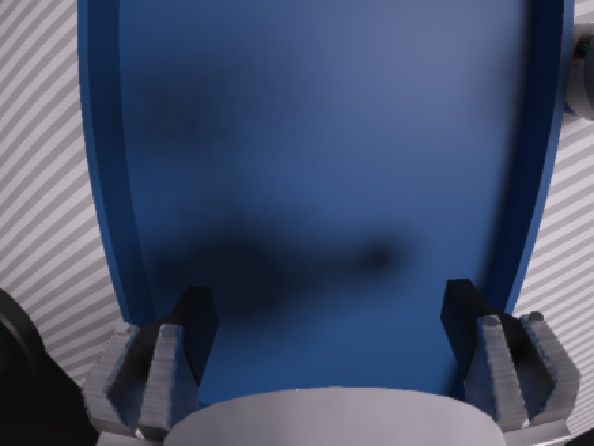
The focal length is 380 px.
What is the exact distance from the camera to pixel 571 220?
0.537ft

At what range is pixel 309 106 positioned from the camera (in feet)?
0.49

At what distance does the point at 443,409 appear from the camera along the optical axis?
0.05 m

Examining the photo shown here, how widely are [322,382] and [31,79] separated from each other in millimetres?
239

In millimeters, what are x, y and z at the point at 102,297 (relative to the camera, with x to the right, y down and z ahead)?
(-119, 45, 206)

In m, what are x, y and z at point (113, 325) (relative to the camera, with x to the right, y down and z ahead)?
(-0.118, 0.065, 0.215)

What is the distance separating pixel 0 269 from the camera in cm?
20.8

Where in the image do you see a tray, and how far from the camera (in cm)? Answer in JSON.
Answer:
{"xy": [321, 123], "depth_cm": 15.3}

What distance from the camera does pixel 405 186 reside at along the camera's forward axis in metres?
0.16

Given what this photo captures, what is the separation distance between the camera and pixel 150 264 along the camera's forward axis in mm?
189

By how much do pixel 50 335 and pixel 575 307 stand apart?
14.13 inches

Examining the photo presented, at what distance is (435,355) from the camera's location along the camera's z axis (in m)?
0.20

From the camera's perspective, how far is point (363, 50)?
0.14m
